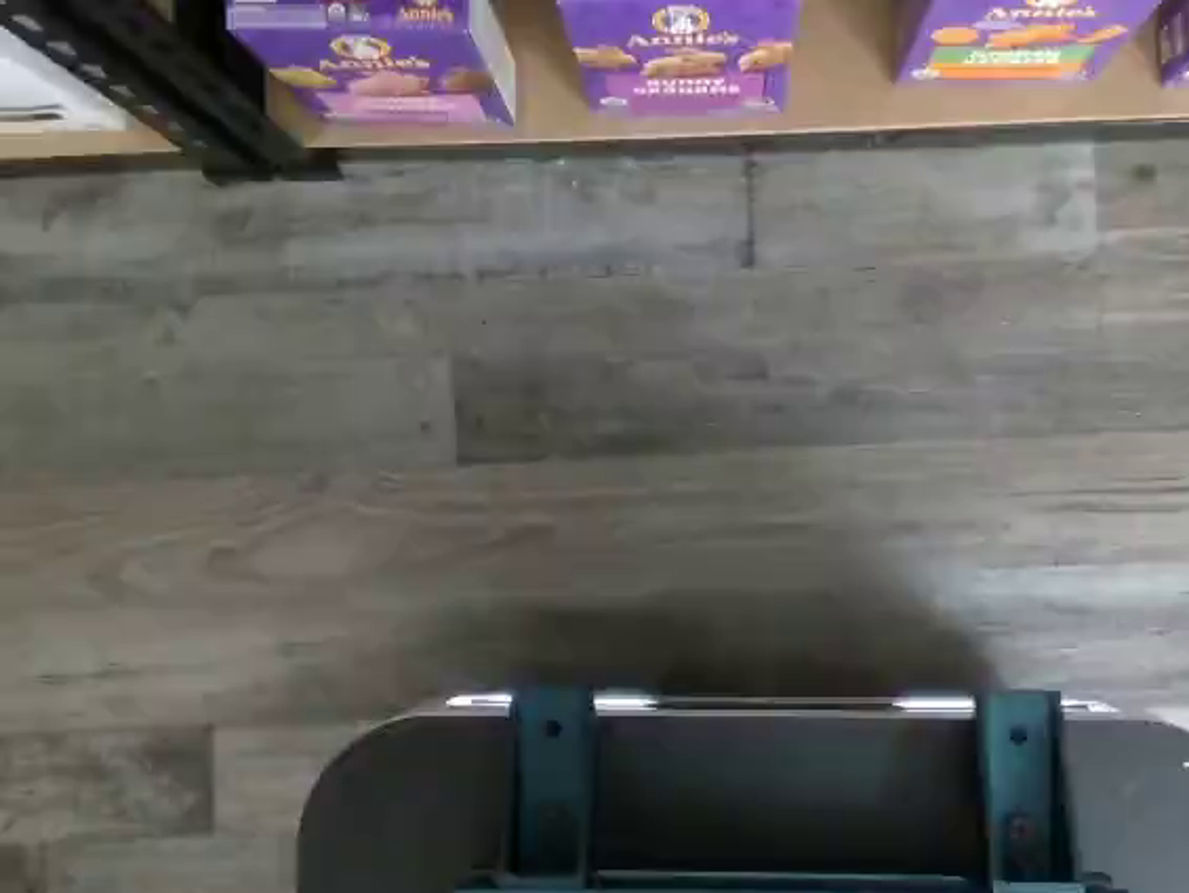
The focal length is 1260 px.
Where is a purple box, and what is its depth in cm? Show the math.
Position in the image: (363, 57)
Endpoints: (262, 60), (512, 60)
Size in the image = 512 − 262 = 250 px
Actual size ≈ 16.3 cm
Depth = focal length × actual size ÷ size in the image = 1260 × 16.3 ÷ 250 = 82.2 cm
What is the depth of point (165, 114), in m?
0.842
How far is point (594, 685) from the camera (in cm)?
98.6
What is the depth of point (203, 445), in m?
0.999
